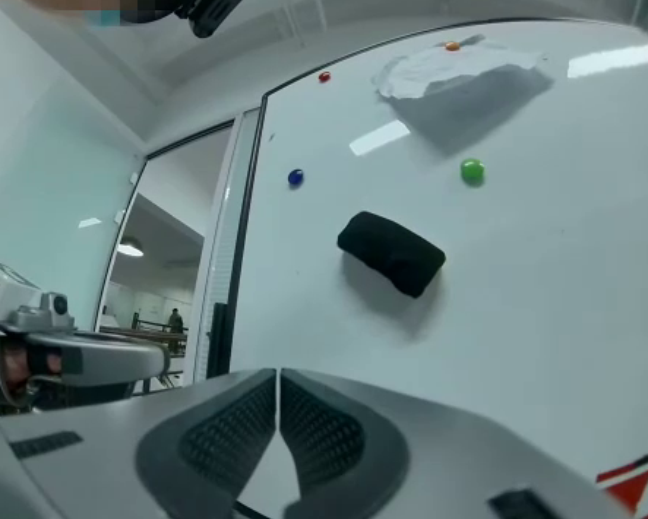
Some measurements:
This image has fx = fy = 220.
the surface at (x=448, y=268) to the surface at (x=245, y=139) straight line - 128 cm
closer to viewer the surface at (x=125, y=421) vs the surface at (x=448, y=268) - The surface at (x=125, y=421)
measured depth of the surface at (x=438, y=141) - 28 cm
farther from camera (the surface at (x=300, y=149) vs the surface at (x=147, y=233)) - The surface at (x=147, y=233)
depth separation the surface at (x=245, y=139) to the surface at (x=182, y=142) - 25 cm
